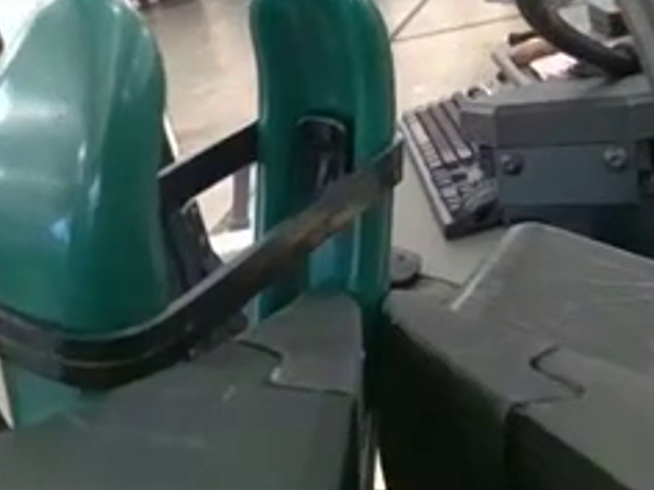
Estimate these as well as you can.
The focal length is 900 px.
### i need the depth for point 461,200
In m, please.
I'd say 0.985 m.

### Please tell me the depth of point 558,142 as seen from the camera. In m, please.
Roughly 0.212 m.

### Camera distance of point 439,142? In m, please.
It's roughly 1.152 m from the lens.

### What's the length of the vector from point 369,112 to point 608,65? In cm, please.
About 12.6 cm apart.

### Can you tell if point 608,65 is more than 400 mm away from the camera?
No

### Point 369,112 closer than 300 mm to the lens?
Yes

